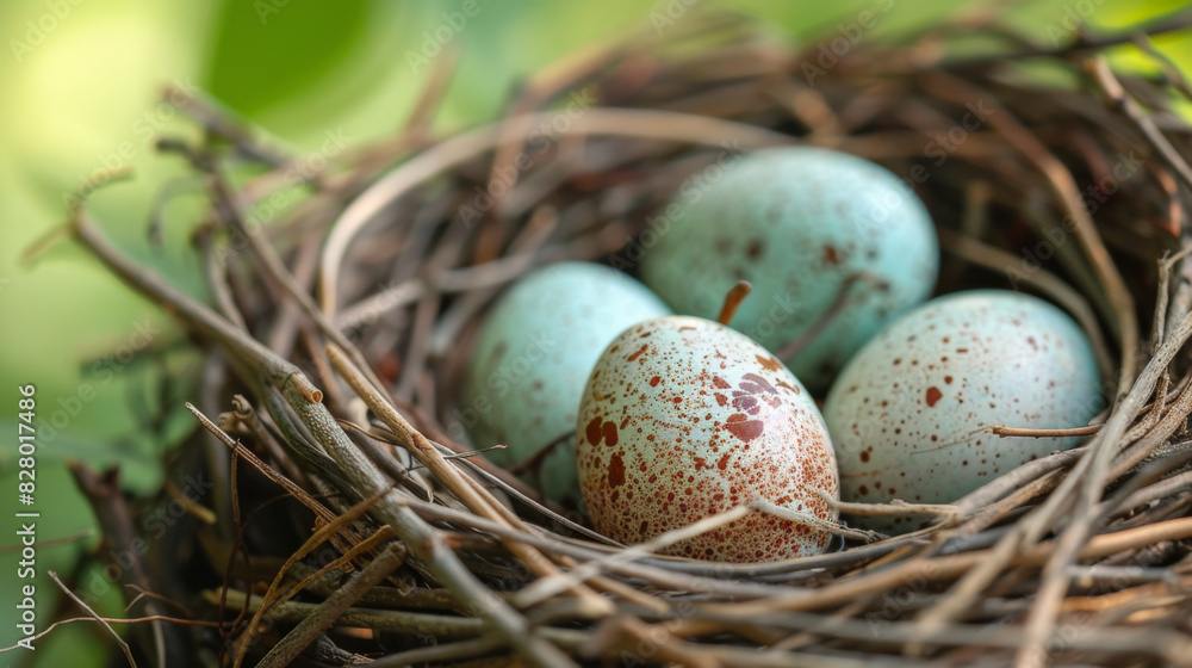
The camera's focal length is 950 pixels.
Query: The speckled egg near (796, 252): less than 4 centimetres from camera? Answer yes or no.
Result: no
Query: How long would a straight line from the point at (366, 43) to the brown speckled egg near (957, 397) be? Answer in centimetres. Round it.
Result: The distance is about 9 centimetres.
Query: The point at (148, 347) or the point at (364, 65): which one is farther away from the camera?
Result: The point at (364, 65) sits farther back.
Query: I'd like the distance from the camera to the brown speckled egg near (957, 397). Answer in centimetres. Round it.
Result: Its depth is about 8 centimetres.
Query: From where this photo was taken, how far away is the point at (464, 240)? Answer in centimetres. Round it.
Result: Approximately 11 centimetres.
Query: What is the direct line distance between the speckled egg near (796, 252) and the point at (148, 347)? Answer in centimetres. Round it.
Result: It's about 7 centimetres.
